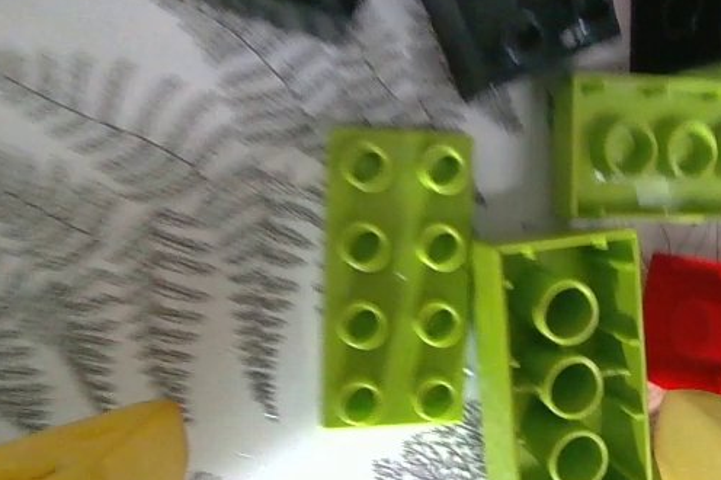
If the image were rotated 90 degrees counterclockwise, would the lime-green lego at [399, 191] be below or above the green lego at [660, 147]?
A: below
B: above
A
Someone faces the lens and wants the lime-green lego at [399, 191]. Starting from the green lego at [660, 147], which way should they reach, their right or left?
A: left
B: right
B
